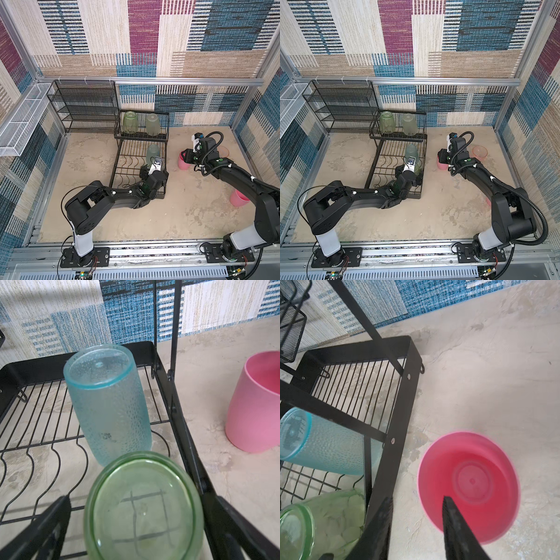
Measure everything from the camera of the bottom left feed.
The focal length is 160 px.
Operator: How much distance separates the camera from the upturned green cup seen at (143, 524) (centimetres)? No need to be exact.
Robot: 8
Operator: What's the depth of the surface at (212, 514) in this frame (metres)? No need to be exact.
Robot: 0.10
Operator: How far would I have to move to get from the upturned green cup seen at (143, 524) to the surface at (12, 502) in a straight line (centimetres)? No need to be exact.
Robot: 20
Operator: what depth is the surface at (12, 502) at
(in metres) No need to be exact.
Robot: 0.19
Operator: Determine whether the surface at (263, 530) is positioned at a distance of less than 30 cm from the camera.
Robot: Yes
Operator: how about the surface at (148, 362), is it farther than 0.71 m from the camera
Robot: No
